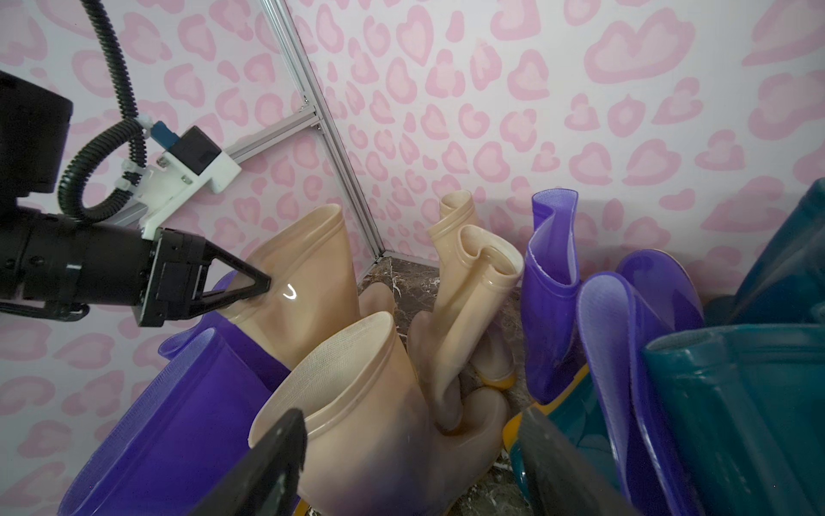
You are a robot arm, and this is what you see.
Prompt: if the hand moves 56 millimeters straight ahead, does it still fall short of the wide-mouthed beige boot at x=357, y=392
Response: Yes.

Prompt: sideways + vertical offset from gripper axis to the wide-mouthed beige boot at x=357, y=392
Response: Left: 42 millimeters, down: 101 millimeters.

